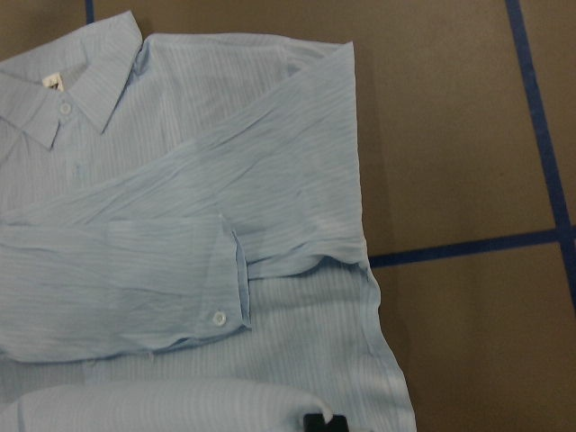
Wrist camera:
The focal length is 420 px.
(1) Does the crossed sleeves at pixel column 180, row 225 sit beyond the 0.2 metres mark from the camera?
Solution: Yes
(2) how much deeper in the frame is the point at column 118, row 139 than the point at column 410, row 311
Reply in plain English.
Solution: Approximately 0.092 metres.
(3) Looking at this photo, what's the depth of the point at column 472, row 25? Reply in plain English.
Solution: The point at column 472, row 25 sits about 0.339 metres away.
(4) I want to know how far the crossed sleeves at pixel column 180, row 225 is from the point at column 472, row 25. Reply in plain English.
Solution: About 0.305 metres, straight-line.
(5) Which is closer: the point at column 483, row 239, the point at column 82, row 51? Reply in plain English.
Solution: The point at column 483, row 239, I think.
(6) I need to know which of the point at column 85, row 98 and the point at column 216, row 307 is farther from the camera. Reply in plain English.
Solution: My answer is the point at column 85, row 98.
